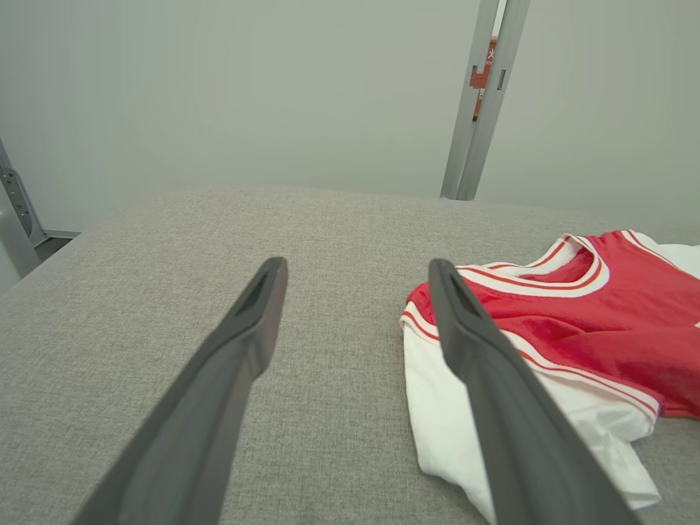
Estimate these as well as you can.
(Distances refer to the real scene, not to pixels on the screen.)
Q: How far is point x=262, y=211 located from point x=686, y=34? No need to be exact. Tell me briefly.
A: Straight-line distance, point x=262, y=211 to point x=686, y=34: 791 mm.
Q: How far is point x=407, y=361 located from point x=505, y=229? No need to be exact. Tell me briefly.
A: Straight-line distance, point x=407, y=361 to point x=505, y=229: 235 mm.
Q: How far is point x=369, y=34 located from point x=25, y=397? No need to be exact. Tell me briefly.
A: Straight-line distance, point x=369, y=34 to point x=25, y=397: 668 mm.
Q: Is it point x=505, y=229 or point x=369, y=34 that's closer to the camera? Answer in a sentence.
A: Comparing point x=505, y=229 with point x=369, y=34, the nearer to the camera is point x=505, y=229.
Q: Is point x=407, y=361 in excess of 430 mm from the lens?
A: no
